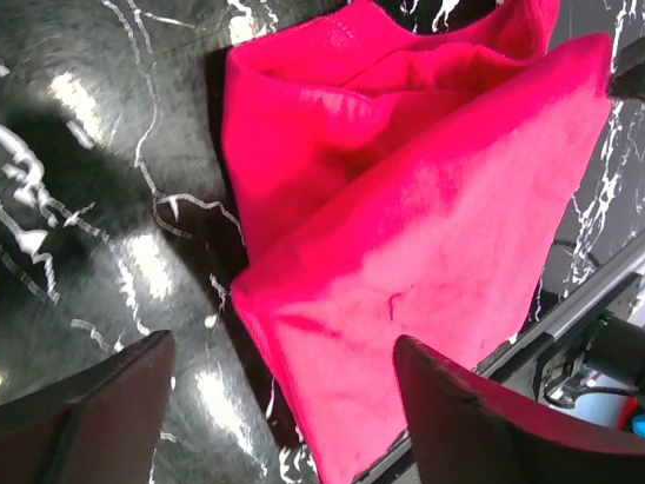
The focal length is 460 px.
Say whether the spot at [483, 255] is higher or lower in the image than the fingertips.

higher

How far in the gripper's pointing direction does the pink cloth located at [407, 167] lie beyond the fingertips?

2.9 in

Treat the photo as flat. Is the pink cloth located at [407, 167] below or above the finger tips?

above

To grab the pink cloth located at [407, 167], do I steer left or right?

right

